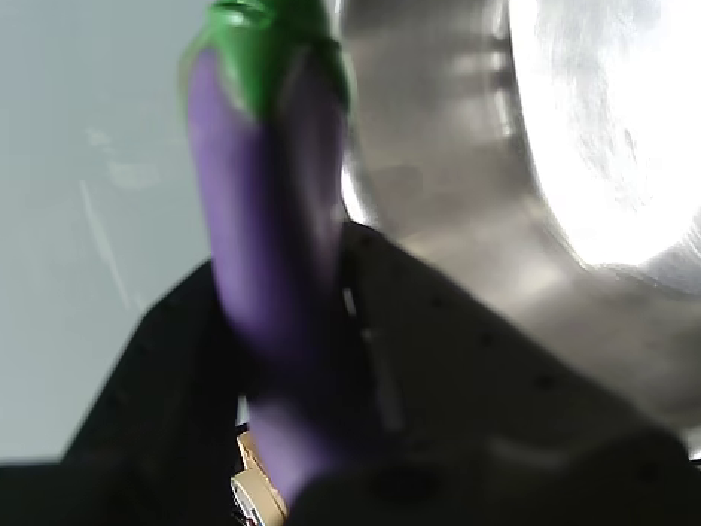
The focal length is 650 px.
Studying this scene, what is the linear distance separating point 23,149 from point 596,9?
36.3cm

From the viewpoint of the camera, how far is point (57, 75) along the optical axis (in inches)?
15.14

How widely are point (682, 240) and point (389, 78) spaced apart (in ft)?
0.48

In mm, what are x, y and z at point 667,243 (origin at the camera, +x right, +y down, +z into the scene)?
(137, -10, 252)

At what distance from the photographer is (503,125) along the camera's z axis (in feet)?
0.96

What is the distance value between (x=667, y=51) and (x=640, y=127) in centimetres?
3.7

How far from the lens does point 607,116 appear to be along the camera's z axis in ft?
0.85

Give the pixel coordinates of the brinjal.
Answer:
(274,227)

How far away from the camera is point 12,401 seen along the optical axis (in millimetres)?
451

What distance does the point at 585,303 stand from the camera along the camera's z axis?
0.892 feet

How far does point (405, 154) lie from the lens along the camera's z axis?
280mm

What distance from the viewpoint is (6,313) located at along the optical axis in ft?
1.39

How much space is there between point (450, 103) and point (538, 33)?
0.05 metres

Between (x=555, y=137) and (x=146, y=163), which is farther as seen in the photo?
(x=146, y=163)

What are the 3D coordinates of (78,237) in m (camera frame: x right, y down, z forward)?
(-0.202, -0.021, 0.442)

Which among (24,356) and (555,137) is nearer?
(555,137)

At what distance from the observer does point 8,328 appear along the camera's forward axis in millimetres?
430
